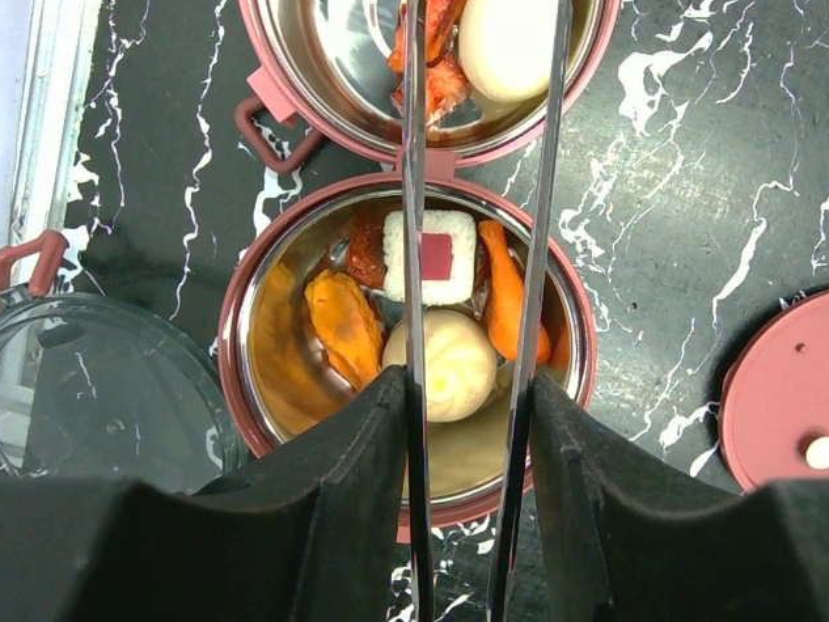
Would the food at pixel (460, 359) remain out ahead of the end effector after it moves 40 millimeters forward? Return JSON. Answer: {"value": true}
